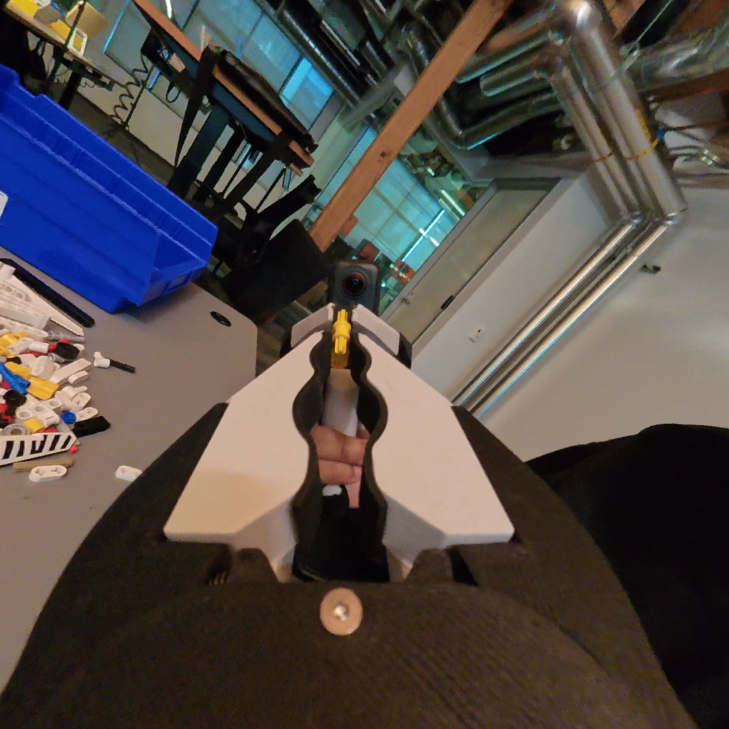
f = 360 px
The depth of the small yellow pin @ (x=339, y=335) is 14.2 cm.
The distance of pixel (x=18, y=328) from the blue bin @ (x=61, y=203) is about 12.7 cm.
The direct distance between pixel (x=590, y=75) and the grey table @ (x=180, y=358) works out to 274.9 cm.
Relative to the camera, the blue bin @ (x=61, y=203) sits at a depth of 29.5 cm.
The range from the camera to the grey table @ (x=180, y=358) is 36.7 cm.
